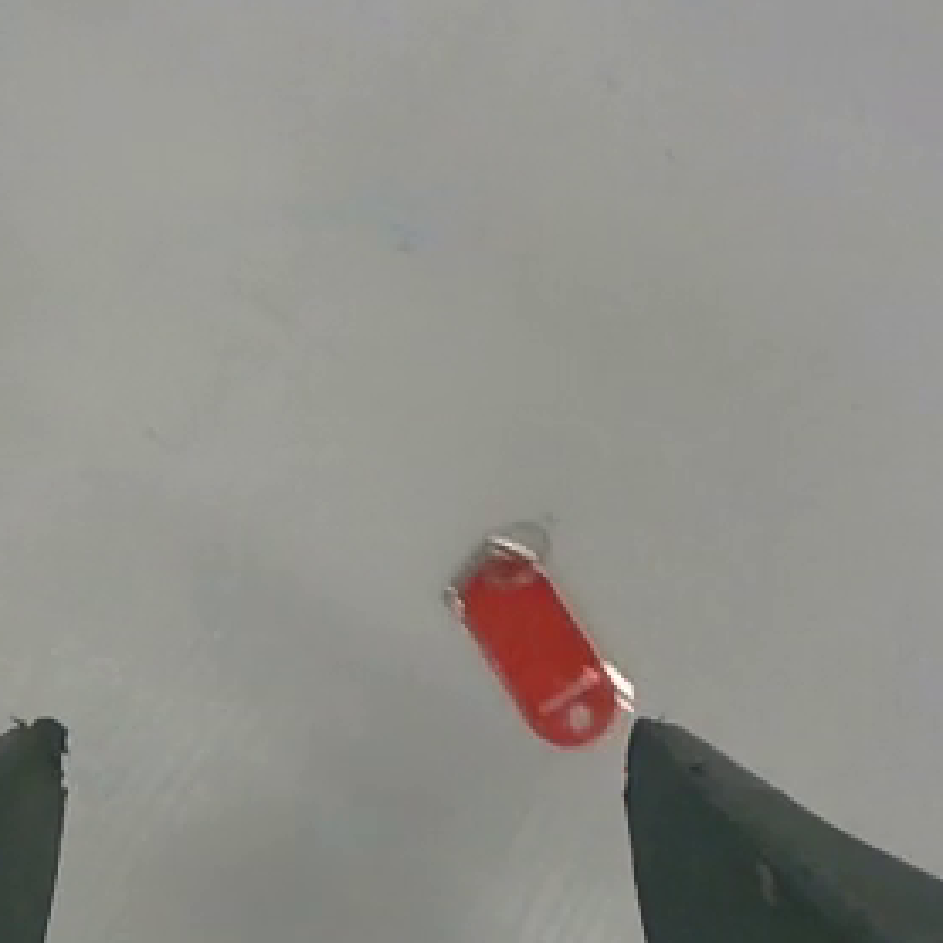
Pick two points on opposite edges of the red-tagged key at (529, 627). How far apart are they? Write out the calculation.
True span ≈ 5.4 cm
Edge pixels: (481, 544), (594, 741)
Span in the image = √((594 - 481)² + (741 - 544)²) = 227 px
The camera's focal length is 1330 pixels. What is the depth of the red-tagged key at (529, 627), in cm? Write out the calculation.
Depth = focal length · true span / span in the image = 1330 · 5.4 / 227 = 31.6 cm
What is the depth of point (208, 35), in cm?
34.0
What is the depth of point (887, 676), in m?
0.317
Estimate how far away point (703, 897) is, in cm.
11.7
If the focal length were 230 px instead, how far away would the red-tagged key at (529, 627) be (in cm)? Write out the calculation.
Depth = focal length · true span / span in the image = 230 · 5.4 / 227 = 5.5 cm
